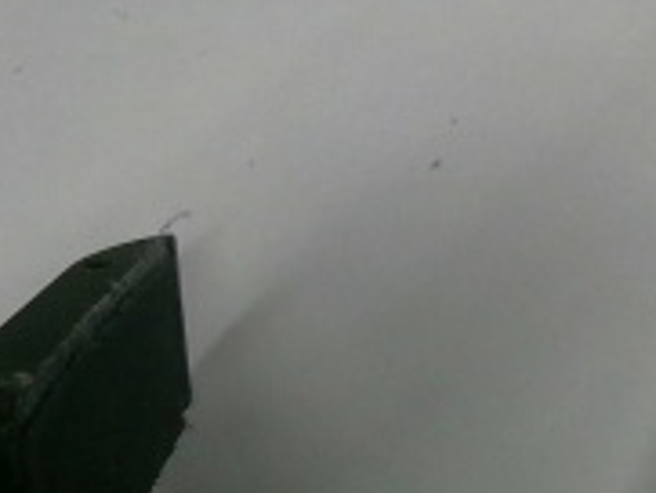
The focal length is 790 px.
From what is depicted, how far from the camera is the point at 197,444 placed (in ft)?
0.35

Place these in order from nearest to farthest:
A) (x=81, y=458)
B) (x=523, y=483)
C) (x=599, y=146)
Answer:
(x=81, y=458), (x=523, y=483), (x=599, y=146)

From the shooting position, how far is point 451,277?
0.11m

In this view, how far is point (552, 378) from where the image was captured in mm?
106

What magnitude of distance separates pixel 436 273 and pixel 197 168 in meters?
0.04

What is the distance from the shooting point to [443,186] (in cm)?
12.1

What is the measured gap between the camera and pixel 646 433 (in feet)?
0.33

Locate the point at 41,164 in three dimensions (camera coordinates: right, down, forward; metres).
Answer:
(-0.045, -0.013, 0.130)

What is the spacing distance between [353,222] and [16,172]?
0.178 ft

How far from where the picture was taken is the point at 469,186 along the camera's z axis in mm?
121

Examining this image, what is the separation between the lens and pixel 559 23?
13.3 cm

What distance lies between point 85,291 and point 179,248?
41 mm

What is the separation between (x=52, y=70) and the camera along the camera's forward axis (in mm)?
139

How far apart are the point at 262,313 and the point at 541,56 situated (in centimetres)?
6.4

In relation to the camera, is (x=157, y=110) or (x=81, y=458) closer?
(x=81, y=458)

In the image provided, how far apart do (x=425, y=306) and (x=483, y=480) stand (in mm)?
25

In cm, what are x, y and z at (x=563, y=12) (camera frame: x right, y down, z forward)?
(4.2, -4.1, 13.4)

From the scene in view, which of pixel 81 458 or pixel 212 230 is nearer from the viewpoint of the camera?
pixel 81 458

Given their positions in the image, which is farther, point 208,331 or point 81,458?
point 208,331

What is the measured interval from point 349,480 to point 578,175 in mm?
57

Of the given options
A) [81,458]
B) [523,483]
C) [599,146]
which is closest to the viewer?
[81,458]

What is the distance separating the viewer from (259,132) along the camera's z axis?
129 millimetres

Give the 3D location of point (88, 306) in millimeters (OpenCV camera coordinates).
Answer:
(-22, 6, 77)
